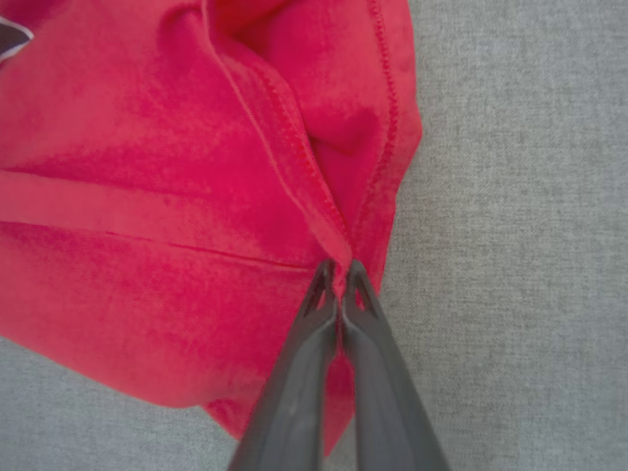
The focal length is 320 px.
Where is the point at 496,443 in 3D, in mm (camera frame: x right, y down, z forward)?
(60, 68, 98)

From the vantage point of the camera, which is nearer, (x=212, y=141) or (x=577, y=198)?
(x=577, y=198)

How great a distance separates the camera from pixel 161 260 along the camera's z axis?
125 mm

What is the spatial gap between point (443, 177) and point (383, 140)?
2.4 cm

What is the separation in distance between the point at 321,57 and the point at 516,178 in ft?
0.250

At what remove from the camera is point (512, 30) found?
104mm

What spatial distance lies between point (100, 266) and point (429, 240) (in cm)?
12.2

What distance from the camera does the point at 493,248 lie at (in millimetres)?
99

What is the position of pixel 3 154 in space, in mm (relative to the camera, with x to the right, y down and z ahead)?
(-128, -34, 142)

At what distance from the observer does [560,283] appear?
0.308 ft

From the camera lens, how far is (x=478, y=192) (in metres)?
0.101

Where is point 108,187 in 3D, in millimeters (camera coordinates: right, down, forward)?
(-76, -18, 128)

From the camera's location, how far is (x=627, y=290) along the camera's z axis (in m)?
0.089

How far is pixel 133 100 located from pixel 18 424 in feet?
0.468

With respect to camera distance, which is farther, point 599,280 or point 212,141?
point 212,141

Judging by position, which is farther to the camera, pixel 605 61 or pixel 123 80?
pixel 123 80

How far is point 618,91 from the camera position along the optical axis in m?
0.094

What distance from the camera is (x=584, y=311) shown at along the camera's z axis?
0.092 m

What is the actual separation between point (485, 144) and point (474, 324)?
0.060m

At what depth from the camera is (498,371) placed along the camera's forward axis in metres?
0.098
